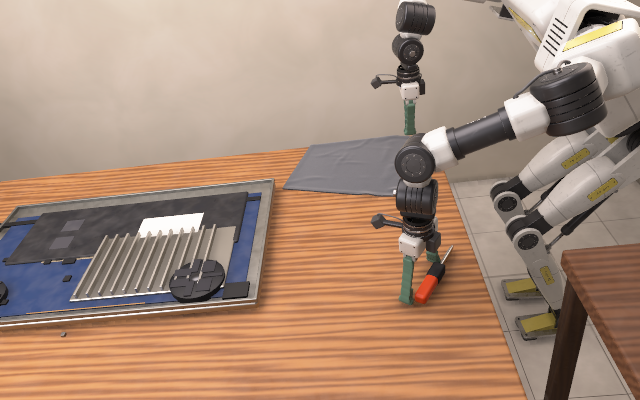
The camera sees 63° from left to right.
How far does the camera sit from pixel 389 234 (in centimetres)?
136.7

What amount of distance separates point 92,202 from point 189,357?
0.776 meters

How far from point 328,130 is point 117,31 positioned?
1104 mm

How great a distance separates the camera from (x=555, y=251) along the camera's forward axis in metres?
2.318

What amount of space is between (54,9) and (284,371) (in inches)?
82.43

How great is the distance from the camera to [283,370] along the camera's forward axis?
3.467 feet

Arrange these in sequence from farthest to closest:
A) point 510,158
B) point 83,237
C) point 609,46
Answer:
point 510,158
point 83,237
point 609,46

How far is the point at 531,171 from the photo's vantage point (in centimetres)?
179.3

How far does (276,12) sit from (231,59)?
31.3cm

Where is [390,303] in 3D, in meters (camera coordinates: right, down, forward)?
(0.159, 0.234, 1.168)

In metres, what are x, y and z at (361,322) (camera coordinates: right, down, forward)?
(0.091, 0.268, 1.134)

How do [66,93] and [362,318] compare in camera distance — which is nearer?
[362,318]

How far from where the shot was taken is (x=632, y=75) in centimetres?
92.8

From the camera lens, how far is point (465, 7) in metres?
2.322

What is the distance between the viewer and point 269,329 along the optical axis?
45.34 inches

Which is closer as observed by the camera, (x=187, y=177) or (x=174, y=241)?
(x=174, y=241)

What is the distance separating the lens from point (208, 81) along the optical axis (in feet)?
8.299

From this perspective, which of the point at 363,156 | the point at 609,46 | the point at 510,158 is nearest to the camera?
the point at 609,46

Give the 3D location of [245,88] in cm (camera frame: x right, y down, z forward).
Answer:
(-36.7, -54.9, 254.9)

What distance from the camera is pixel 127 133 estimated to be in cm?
269.5

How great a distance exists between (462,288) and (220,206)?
2.387 feet

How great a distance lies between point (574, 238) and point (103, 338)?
204.4 cm

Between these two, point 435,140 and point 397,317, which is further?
point 397,317
